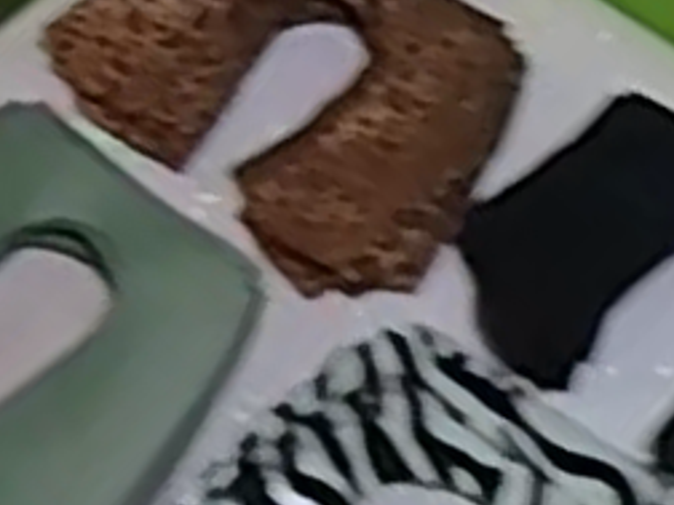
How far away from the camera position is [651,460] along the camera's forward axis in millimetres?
659

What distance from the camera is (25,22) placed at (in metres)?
0.74

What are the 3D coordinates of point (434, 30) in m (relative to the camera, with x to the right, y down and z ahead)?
(0.040, -0.090, 0.735)

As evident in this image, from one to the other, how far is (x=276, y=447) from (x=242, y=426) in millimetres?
16

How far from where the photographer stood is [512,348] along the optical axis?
69.6 centimetres

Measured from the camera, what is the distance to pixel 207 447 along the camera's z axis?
649 millimetres

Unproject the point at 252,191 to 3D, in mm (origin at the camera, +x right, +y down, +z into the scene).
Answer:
(-33, -24, 708)

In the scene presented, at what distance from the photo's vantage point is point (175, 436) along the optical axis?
64.4 cm

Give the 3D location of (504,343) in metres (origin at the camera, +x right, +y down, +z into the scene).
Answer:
(0.064, 0.035, 0.695)

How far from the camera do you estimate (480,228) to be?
705 millimetres

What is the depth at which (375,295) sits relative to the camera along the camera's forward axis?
695 millimetres

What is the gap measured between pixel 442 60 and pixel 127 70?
0.13 meters

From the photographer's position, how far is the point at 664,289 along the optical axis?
0.69 meters

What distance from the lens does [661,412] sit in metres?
0.67
